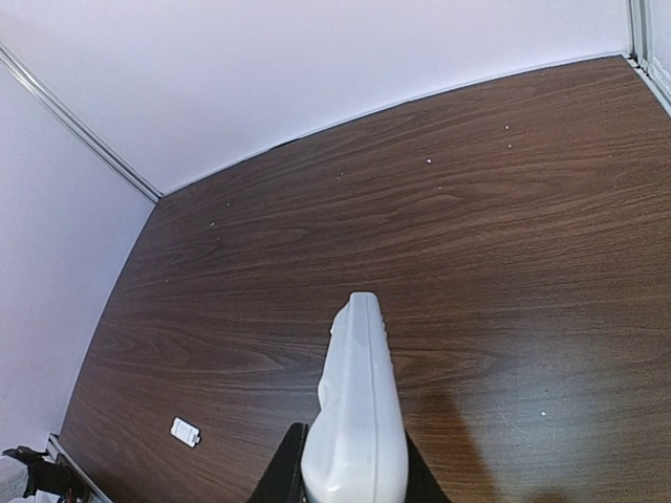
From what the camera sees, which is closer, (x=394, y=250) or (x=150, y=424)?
(x=394, y=250)

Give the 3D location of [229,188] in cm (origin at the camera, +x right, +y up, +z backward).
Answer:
(-22.7, 12.5, -69.6)

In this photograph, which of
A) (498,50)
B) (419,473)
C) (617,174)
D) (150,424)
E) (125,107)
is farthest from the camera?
(125,107)

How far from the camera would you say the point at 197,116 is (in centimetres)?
69.1

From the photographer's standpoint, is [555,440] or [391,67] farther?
[391,67]

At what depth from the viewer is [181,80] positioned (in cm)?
61.5

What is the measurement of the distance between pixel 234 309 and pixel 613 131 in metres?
0.54

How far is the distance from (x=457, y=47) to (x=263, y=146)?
44.6 cm

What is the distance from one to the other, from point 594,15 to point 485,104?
243 mm

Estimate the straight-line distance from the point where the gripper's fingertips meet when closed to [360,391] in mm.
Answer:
25

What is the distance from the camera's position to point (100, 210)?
2.622 ft

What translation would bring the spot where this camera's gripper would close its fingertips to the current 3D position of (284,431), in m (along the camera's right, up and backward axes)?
(-0.058, -0.130, -0.234)

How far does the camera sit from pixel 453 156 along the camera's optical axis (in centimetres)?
42.3

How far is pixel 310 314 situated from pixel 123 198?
2.553 feet

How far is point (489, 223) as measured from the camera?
344 millimetres

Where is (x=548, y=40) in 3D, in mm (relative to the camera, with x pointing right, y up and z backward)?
(320, 321, -415)

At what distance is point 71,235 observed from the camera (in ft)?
2.35

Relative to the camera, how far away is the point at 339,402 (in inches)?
2.98

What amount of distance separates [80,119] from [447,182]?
3.055ft

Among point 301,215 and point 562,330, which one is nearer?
point 562,330

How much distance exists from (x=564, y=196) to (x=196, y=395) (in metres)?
0.50

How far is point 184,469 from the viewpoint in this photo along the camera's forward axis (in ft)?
1.16

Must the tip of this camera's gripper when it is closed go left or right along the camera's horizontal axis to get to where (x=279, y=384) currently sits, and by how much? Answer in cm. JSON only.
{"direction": "left", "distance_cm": 6.8}

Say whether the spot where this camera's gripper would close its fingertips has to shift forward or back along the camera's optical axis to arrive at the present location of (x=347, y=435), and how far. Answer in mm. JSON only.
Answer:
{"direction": "back", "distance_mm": 28}

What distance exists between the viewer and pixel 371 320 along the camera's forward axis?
12.8 cm

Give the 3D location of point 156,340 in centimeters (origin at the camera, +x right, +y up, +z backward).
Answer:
(-31.0, -15.3, -53.2)

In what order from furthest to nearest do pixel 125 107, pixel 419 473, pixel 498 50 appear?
pixel 125 107, pixel 498 50, pixel 419 473
